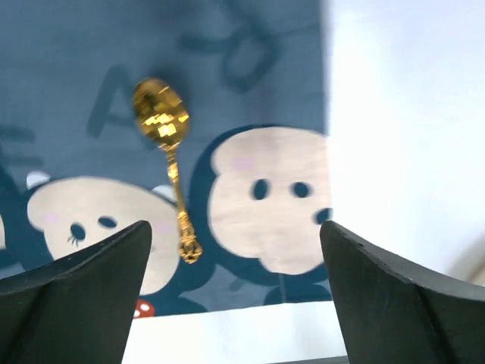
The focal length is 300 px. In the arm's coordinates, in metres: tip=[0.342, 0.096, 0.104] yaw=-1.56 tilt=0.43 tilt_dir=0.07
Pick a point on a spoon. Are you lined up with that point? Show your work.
Spoon: pixel (165, 121)
Where the gripper would land: (239, 162)
Gap right in the picture ~ -0.049 m
Gap up in the picture ~ 0.036 m
Picture right, in the arm's axes = (cos(yaw), sin(yaw)) = (cos(-1.56), sin(-1.56)) = (0.011, -1.000)
Picture up, in the arm's axes = (-sin(yaw), cos(yaw)) = (1.000, 0.011)
Move = gap right * picture right + gap up * picture up = -0.049 * (0.011, -1.000) + 0.036 * (1.000, 0.011) = (0.035, 0.049) m
Target = tip + move = (0.342, 0.096) + (0.035, 0.049) = (0.377, 0.145) m
Length of the move = sqrt(0.035**2 + 0.049**2) = 0.060 m
Lined up (within 0.02 m)? 0.060 >= 0.02, so no
